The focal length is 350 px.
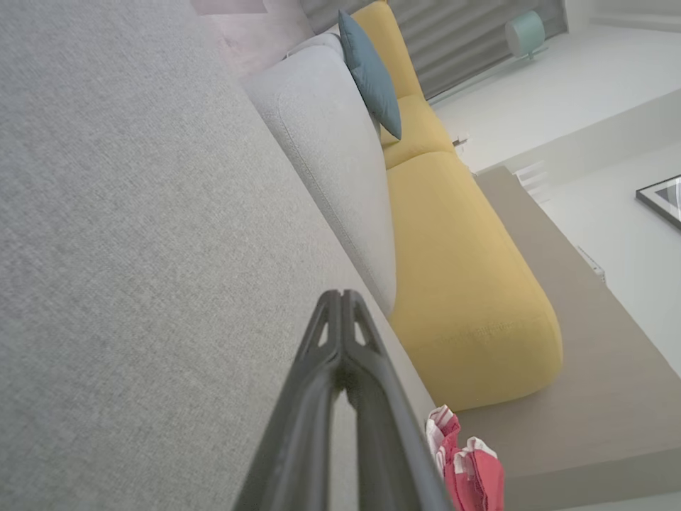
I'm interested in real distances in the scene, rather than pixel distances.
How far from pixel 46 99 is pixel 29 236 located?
7.3 centimetres

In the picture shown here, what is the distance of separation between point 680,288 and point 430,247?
96.1 centimetres

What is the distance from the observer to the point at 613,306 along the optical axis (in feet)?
3.190

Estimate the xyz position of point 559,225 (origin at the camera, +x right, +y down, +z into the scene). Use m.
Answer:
(1.092, -0.151, 1.723)

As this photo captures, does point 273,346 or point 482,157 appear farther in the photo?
point 482,157

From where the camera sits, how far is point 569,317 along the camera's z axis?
39.73 inches

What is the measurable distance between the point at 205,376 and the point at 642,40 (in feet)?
10.883

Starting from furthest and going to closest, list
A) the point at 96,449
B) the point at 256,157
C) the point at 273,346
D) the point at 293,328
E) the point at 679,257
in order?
1. the point at 679,257
2. the point at 256,157
3. the point at 293,328
4. the point at 273,346
5. the point at 96,449

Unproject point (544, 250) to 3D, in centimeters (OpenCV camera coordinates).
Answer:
(75.1, -2.0, 127.0)

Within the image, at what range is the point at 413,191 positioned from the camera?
139.6 cm

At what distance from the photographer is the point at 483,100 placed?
2.763 metres

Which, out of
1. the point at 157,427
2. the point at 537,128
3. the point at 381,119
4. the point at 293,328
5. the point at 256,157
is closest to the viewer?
the point at 157,427

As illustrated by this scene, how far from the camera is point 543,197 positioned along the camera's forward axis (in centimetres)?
192.5

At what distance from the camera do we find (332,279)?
383 mm

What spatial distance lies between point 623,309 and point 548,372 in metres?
0.348

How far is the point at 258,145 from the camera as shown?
0.354m

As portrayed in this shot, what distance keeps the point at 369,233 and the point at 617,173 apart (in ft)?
5.824

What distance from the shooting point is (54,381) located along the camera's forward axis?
0.123 m

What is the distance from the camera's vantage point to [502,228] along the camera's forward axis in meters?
1.073

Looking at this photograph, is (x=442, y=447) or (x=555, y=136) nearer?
(x=442, y=447)

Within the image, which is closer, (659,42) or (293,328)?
(293,328)

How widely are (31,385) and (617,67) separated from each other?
9.836 feet

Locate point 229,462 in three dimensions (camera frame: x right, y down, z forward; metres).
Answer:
(-0.059, 0.111, 0.178)
